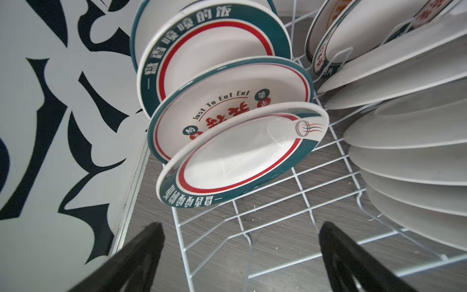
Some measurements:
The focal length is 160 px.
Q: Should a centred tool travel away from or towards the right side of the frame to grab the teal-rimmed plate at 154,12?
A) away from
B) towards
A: A
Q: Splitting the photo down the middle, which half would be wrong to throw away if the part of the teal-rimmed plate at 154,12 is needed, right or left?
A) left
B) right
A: A
